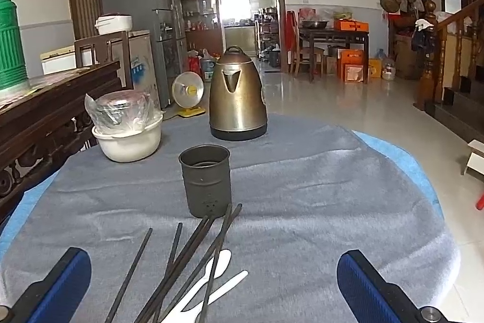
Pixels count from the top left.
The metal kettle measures 0.136 metres across.
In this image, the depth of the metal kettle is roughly 0.732 metres.
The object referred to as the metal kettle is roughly 0.244 metres long.
